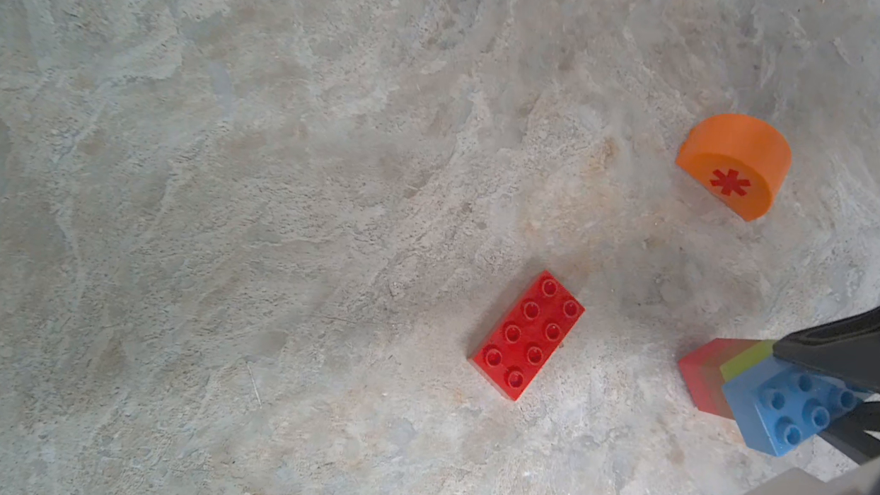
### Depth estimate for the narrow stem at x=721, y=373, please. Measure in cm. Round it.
Around 24 centimetres

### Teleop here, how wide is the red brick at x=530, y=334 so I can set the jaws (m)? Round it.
Around 0.03 metres

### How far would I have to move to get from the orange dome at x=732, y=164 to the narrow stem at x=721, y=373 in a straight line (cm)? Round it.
Around 12 centimetres

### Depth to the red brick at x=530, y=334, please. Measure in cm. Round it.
Around 25 centimetres

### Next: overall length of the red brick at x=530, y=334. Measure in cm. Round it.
Around 6 centimetres

